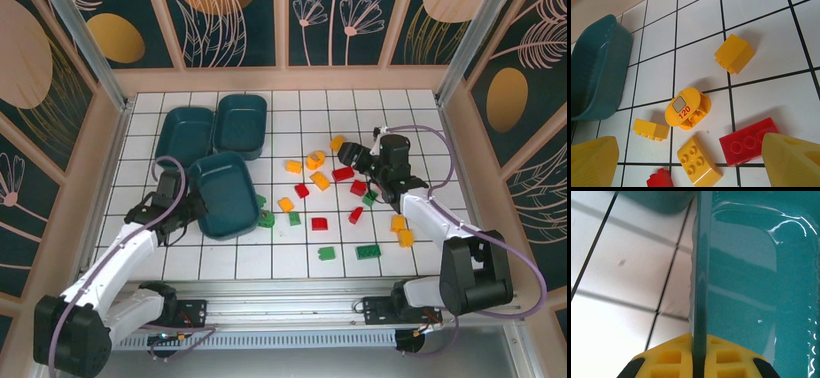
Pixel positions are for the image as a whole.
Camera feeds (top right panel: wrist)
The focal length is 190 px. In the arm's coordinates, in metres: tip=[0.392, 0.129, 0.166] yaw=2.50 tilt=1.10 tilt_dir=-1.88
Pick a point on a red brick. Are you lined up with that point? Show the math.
Red brick: pixel (749, 143)
Spot straight below the gripper: (764, 165)
Gap right in the image: about -0.006 m
Gap up in the image: about 0.022 m
Image right, in the arm's axes = (cos(yaw), sin(yaw)) = (cos(2.50), sin(2.50)) = (-0.801, 0.598)
Image up, in the arm's axes = (-sin(yaw), cos(yaw)) = (-0.598, -0.801)
Move = gap right * image right + gap up * image up = -0.006 * (-0.801, 0.598) + 0.022 * (-0.598, -0.801) = (-0.008, -0.021) m
New position = tip + move = (0.392, 0.129) + (-0.008, -0.021) = (0.384, 0.108) m
Length of the move = sqrt((-0.008)^2 + (-0.021)^2) = 0.022 m
Lined up (within 0.02 m)? 0.022 >= 0.02, so no
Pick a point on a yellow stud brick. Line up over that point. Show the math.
Yellow stud brick: pixel (697, 160)
Spot straight below the gripper: (764, 165)
Gap right in the image: about -0.073 m
Gap up in the image: about 0.009 m
Image right, in the arm's axes = (cos(yaw), sin(yaw)) = (cos(2.50), sin(2.50)) = (-0.801, 0.598)
Image up, in the arm's axes = (-sin(yaw), cos(yaw)) = (-0.598, -0.801)
Move = gap right * image right + gap up * image up = -0.073 * (-0.801, 0.598) + 0.009 * (-0.598, -0.801) = (0.053, -0.051) m
New position = tip + move = (0.392, 0.129) + (0.053, -0.051) = (0.445, 0.078) m
Length of the move = sqrt(0.053^2 + (-0.051)^2) = 0.074 m
Lined up to begin with (within 0.02 m)? 0.074 >= 0.02, so no
